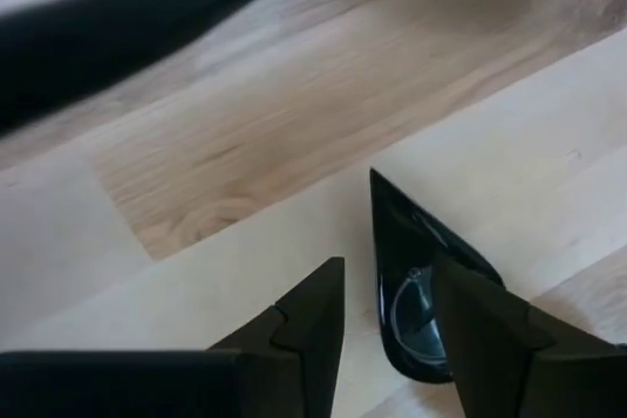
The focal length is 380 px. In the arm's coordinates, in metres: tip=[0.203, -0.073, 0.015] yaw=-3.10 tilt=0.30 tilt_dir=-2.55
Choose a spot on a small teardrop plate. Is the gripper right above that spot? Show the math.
Small teardrop plate: pixel (416, 303)
Where the gripper would land: (359, 245)
Gap right in the image: about 0.020 m
Gap up in the image: about -0.022 m
Image right, in the arm's axes = (cos(yaw), sin(yaw)) = (cos(-3.10), sin(-3.10)) = (-0.999, -0.042)
Image up, in the arm's axes = (-sin(yaw), cos(yaw)) = (0.042, -0.999)
Move = gap right * image right + gap up * image up = 0.020 * (-0.999, -0.042) + (-0.022) * (0.042, -0.999) = (-0.021, 0.021) m
New position = tip + move = (0.203, -0.073) + (-0.021, 0.021) = (0.182, -0.052) m
Distance to move = sqrt((-0.021)^2 + 0.021^2) = 0.030 m
Lined up (within 0.02 m)? 0.030 >= 0.02, so no
